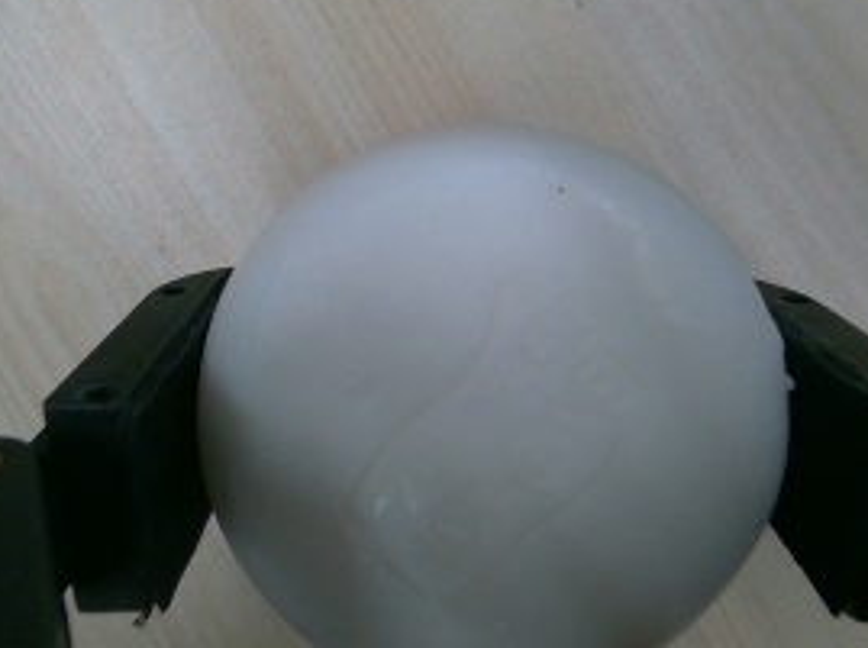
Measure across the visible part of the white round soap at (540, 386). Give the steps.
Real size ≈ 6.2 cm
Edges: (204, 386), (785, 386)
Apparent size = 785 - 204 = 581 px
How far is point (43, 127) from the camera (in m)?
0.14
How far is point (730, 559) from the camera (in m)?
0.07
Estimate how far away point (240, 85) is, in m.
0.13
